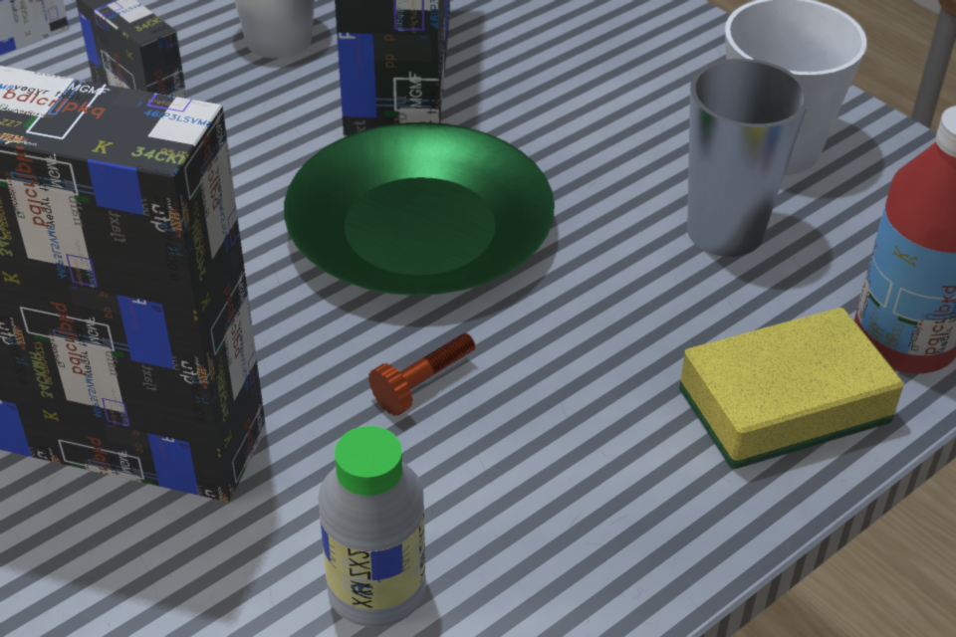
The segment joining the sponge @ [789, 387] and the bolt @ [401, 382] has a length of 8.2 inches.
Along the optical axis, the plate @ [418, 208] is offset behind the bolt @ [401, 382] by 5.5 inches.
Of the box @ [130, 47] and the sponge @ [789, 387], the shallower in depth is the sponge.
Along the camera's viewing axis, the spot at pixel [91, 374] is 27.8 inches out.
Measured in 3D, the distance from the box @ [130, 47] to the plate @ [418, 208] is 8.3 inches.
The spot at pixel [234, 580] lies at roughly 28.1 inches from the camera.
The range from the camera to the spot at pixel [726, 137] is 32.4 inches.
